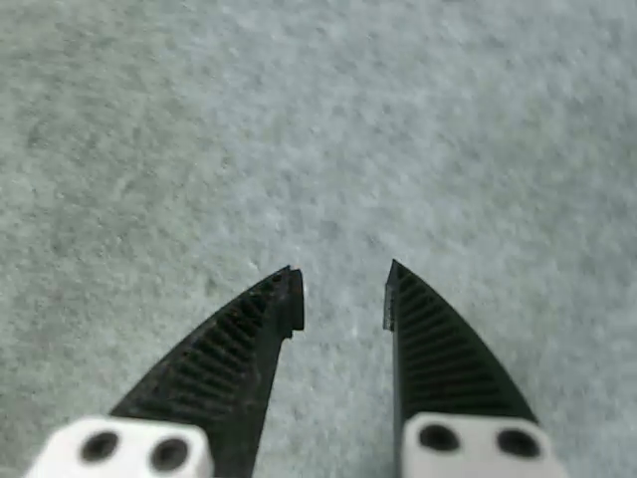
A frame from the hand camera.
How far away from the viewer does point (614, 345) sit? Measure in millimetres. The depth is 263 millimetres.
How far apart, point to point, are point (614, 345) and point (395, 229)? Measure in millimetres. About 147 millimetres.
Which one is less deep in the scene, point (441, 324) or point (69, 294)? Pretty sure it's point (441, 324).
Checking: how far is point (395, 229) from my camera right now? Measure in millimetres. It's 245 millimetres away.
Could you work out the distance between point (509, 95) and point (245, 353)? Measure in millimetres. roughly 201 millimetres
Camera-to-point (426, 388) range? Measure in millimetres. About 88 millimetres from the camera.
